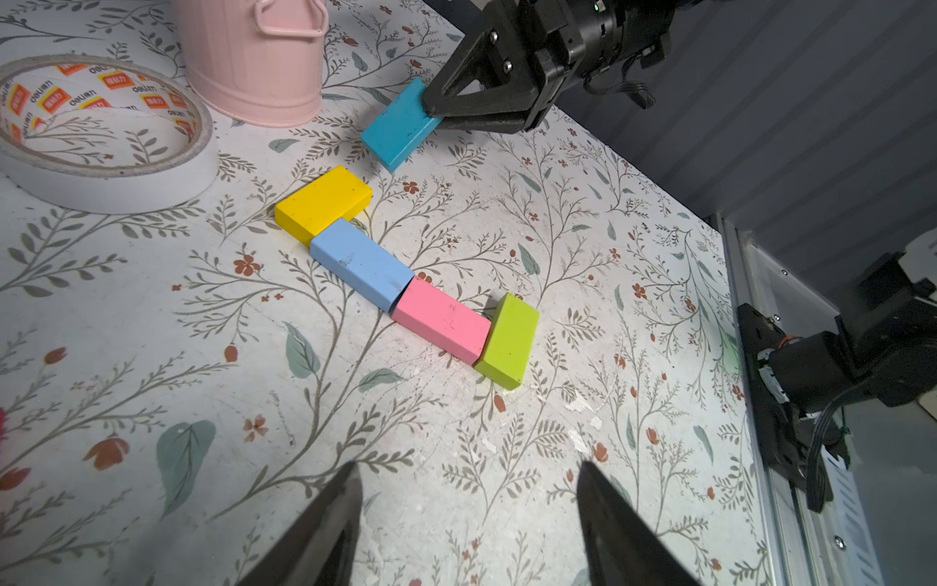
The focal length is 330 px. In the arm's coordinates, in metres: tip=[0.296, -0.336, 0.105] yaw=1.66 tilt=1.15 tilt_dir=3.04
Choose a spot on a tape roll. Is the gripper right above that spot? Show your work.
Tape roll: at (105, 135)
Where the gripper would land: (398, 511)
Gap right in the picture: about -0.201 m
Gap up in the picture: about 0.171 m
Picture right, in the arm's axes = (cos(yaw), sin(yaw)) = (cos(1.66), sin(1.66)) = (-0.089, 0.996)
Picture up, in the arm's axes = (-sin(yaw), cos(yaw)) = (-0.996, -0.089)
Move = gap right * picture right + gap up * picture up = -0.201 * (-0.089, 0.996) + 0.171 * (-0.996, -0.089) = (-0.152, -0.215) m
Target = tip + move = (0.296, -0.336) + (-0.152, -0.215) = (0.144, -0.551) m
Length of the move = sqrt((-0.152)^2 + (-0.215)^2) = 0.263 m
Lined up (within 0.02 m)? 0.263 >= 0.02, so no
